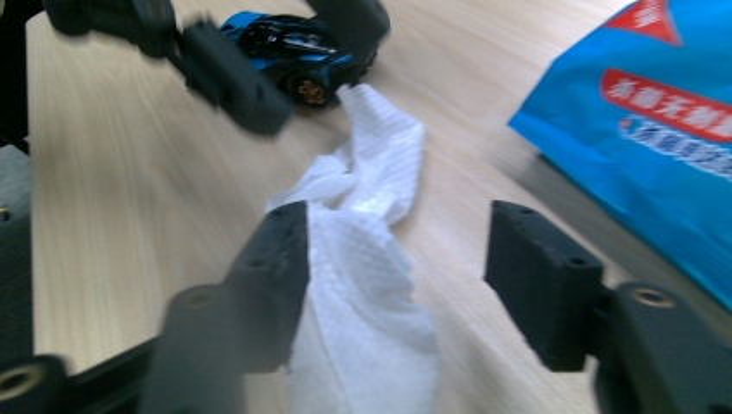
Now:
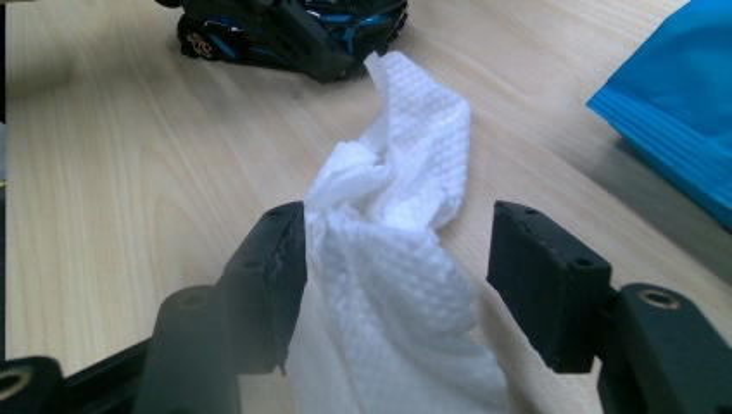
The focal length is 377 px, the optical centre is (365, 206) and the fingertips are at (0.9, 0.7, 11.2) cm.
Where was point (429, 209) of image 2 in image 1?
[383, 207]
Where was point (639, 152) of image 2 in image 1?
[550, 161]
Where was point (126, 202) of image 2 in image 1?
[137, 213]
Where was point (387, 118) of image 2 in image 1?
[354, 137]
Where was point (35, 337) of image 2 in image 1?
[61, 335]
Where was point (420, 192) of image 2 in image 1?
[377, 194]
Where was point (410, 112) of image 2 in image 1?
[373, 133]
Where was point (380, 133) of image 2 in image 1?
[349, 149]
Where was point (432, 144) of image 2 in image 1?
[389, 157]
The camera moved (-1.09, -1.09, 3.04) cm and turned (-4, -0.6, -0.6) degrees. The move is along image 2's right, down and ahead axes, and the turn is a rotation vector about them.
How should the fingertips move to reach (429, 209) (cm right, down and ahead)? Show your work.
In image 1: (383, 207)
Lens distortion: small
With the camera's turn undone = (383, 207) rotated by (4, 0.6, 0.6) degrees = (387, 181)
Disparity in x = 387 - 429 = -42 px
Pixels from centre = 387 - 365 = 22 px
Depth = (focal length × move right - pixels from centre × move ahead) / disparity = (377 × (-1.09) - 22 × 3.04) / (-42) = (-410.93 - 66.88) / (-42) = -477.81 / (-42) = 11.4 cm
Right of the camera = (x - centre x) × depth / focal length = (429 - 365) × 11.4 / 377 = 1.9 cm
Down from the camera = (y - centre y) × depth / focal length = (209 - 206) × 11.4 / 377 = 0.1 cm
Offset = (right, down, depth) - fingertips = (1.9, 0.1, 11.4) - (0.9, 0.7, 11.2) = (1.0, -0.6, 0.2) cm
Is that point where the fingertips would close? yes
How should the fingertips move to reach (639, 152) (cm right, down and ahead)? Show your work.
In image 1: (550, 161)
Lens distortion: small
With the camera's turn undone = (550, 161) rotated by (4, 0.6, 0.6) degrees = (558, 136)
Disparity in x = 558 - 639 = -81 px
Pixels from centre = 558 - 365 = 193 px
Depth = (focal length × move right - pixels from centre × move ahead) / disparity = (377 × (-1.09) - 193 × 3.04) / (-81) = (-410.93 - 586.72) / (-81) = -997.65 / (-81) = 12.3 cm
Right of the camera ≈ 9.1 cm
Down from the camera ≈ -1.8 cm
Offset = (right, down, depth) - fingertips = (9.1, -1.8, 12.3) - (0.9, 0.7, 11.2) = (8.2, -2.5, 1.1) cm
Is that point where the fingertips would close? no
